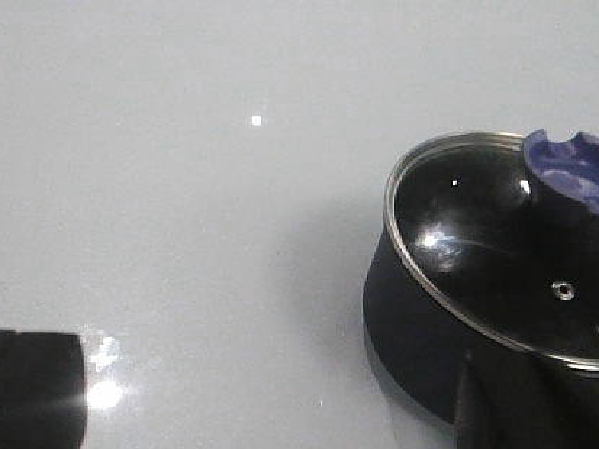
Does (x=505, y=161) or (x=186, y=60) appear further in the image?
(x=186, y=60)

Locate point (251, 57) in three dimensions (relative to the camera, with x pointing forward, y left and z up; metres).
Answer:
(0.621, 0.042, 0.147)

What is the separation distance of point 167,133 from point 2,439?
464 mm

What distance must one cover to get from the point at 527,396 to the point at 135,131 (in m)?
0.465

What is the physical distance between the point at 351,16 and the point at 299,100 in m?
0.163

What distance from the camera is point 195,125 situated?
54.2 cm

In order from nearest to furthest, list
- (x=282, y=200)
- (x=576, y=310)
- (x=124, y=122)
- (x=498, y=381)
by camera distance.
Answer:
(x=498, y=381)
(x=576, y=310)
(x=282, y=200)
(x=124, y=122)

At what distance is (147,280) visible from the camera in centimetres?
42.9

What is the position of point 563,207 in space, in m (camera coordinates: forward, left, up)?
(0.340, -0.124, 0.008)

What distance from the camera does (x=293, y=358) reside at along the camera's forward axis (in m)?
0.406

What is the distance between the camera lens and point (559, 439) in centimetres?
8.8

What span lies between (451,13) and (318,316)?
1.431 feet

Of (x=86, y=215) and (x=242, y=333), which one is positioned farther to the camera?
(x=86, y=215)

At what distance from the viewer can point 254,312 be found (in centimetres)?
42.4

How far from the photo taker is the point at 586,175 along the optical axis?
352 millimetres

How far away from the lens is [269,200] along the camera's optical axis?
1.621 feet

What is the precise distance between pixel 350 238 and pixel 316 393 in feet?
0.402

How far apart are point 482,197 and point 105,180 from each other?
9.91 inches

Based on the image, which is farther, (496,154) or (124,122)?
(124,122)

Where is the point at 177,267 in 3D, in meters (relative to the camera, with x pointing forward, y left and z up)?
(0.439, 0.076, -0.027)

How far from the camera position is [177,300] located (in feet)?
1.383

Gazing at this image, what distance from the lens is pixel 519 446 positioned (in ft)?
0.287

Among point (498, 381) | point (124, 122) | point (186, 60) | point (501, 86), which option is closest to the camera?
point (498, 381)
